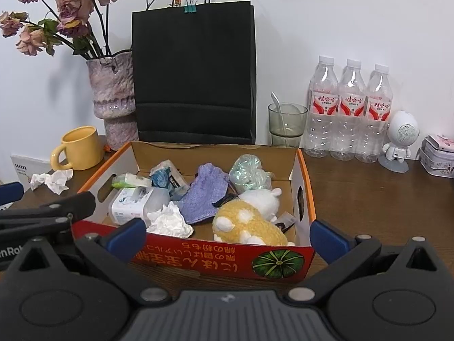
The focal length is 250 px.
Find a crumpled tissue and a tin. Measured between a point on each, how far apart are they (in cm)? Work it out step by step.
Crumpled tissue: at (171, 221), depth: about 33.0 cm
Tin: at (441, 155), depth: about 43.9 cm
Difference across the image: about 59.2 cm
Depth difference = 43.9 - 33.0 = 10.9 cm
Distance = sqrt(difference across the image^2 + depth difference^2) = sqrt(59.2^2 + 10.9^2) = 60.2 cm
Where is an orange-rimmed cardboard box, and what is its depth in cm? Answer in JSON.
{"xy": [306, 184], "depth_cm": 34.3}
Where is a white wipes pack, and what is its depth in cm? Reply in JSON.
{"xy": [134, 203], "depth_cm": 35.0}
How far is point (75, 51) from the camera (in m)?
0.456
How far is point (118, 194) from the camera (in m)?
0.372
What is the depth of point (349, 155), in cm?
54.1
